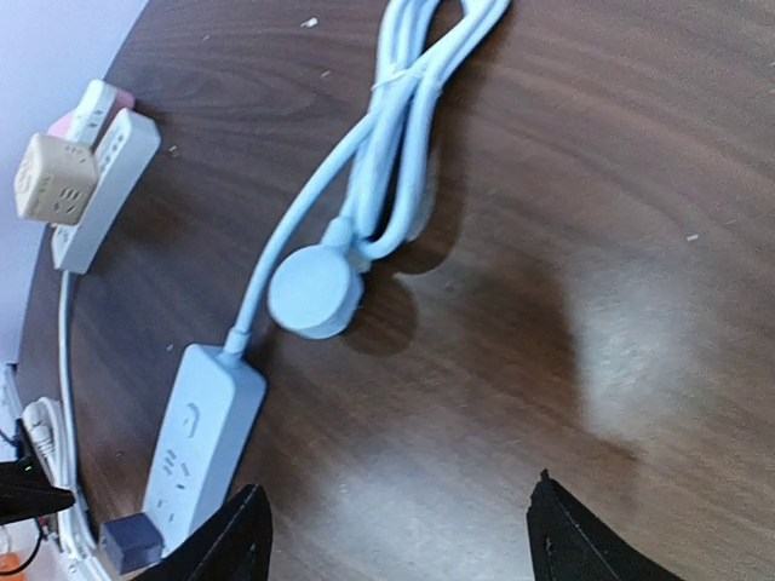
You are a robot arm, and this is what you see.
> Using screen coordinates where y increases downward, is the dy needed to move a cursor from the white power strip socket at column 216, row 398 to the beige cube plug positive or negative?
negative
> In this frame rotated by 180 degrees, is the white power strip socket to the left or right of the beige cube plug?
left
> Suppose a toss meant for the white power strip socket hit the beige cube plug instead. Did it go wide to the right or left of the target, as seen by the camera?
left
